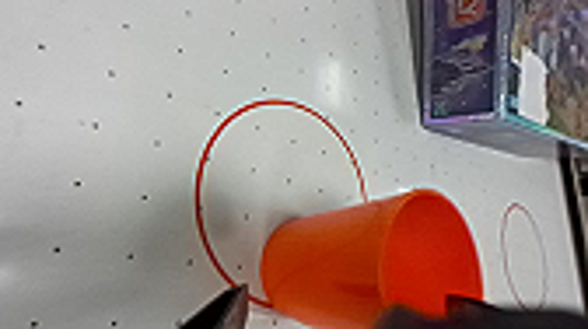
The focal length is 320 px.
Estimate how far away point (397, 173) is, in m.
0.240
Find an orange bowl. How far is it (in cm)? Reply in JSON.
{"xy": [376, 264], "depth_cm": 9.8}
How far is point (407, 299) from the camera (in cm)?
14.8
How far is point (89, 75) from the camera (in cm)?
13.0
